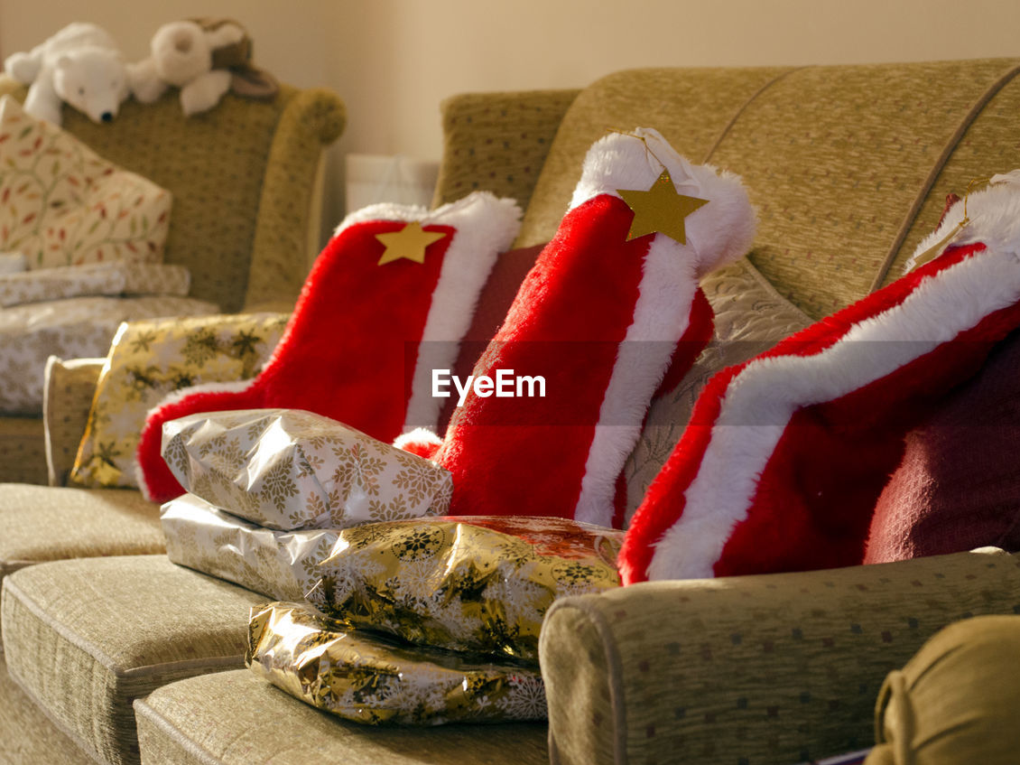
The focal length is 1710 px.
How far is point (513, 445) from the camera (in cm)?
157.8
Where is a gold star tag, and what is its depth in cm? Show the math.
Position in the image: (660, 209)
Edge pixels: (626, 204), (709, 200)
Span in pixels = sqrt((709 - 626)^2 + (204 - 200)^2) = 83 px
Physical span: about 7.8 cm
Distance from the camera = focal length * physical span / span in pixels = 1710 * 7.8 / 83 = 160.7 cm
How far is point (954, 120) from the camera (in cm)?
160.3
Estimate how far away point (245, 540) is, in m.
1.560
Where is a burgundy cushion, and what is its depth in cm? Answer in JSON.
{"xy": [1010, 444], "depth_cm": 126.9}
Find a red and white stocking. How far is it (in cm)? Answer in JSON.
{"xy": [862, 390], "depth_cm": 124.0}
